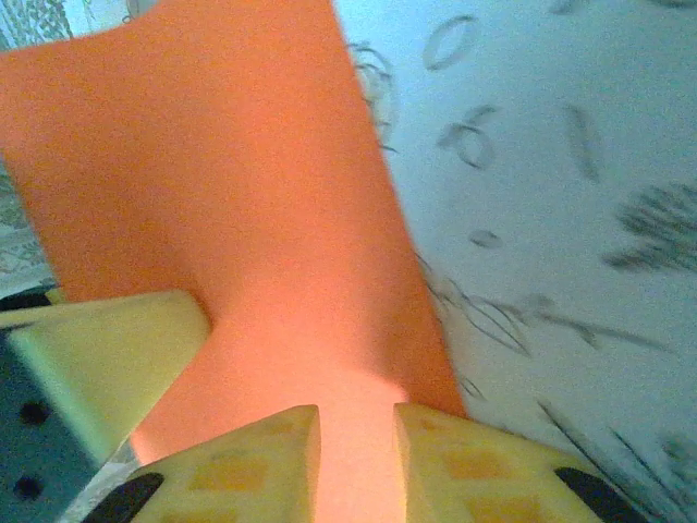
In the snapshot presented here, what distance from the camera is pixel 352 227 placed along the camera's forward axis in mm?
83

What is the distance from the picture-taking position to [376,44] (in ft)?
0.21

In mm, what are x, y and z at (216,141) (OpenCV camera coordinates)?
(-31, -28, 97)

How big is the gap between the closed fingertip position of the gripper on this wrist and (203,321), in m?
0.05

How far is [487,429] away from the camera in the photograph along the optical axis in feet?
0.25

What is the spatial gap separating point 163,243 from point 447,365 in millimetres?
83

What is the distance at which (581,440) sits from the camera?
0.210 ft

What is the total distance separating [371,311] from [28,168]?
119 millimetres

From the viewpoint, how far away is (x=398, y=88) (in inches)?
2.54

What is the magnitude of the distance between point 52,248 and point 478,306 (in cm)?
13.7

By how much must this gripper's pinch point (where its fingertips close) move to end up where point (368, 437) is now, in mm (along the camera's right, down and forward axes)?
(3, 7, 9)

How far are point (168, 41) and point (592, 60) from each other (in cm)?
8.9

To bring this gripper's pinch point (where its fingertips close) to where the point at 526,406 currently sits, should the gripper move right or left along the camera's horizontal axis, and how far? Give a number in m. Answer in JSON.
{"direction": "right", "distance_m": 0.028}

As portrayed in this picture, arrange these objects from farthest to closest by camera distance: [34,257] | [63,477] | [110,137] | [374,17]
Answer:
[34,257] → [110,137] → [63,477] → [374,17]

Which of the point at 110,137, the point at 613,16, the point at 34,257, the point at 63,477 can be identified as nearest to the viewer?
the point at 613,16

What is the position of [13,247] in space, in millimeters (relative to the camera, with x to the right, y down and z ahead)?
(-422, -17, 524)

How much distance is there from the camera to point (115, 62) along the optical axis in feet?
0.35

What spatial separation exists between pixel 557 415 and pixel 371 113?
0.06 metres

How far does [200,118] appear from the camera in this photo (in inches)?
3.84

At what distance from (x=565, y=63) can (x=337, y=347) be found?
0.233 ft

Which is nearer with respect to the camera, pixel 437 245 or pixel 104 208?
pixel 437 245

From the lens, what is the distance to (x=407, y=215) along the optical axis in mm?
73

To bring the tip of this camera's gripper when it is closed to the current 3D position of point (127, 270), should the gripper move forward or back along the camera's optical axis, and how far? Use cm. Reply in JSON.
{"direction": "forward", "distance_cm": 3.4}

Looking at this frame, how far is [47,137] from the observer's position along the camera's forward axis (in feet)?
0.41

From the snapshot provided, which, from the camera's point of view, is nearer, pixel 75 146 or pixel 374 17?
pixel 374 17

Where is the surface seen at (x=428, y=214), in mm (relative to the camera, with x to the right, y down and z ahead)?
(13, -8, 70)

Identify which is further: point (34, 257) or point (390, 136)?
point (34, 257)
